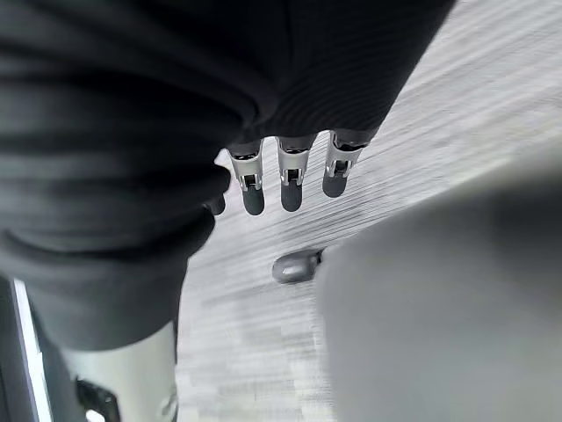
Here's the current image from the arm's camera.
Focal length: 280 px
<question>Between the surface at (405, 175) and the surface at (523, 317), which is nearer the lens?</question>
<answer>the surface at (523, 317)</answer>
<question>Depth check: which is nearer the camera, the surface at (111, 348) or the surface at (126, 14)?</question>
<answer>the surface at (126, 14)</answer>
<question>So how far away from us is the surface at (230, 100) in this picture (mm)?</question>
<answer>57 mm</answer>
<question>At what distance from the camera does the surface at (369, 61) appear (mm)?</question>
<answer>65 mm</answer>
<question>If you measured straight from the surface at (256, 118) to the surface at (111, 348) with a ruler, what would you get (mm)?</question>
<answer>66 mm</answer>
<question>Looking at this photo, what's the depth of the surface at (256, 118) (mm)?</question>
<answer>71 mm</answer>
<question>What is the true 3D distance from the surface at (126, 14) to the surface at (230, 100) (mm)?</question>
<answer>22 mm</answer>
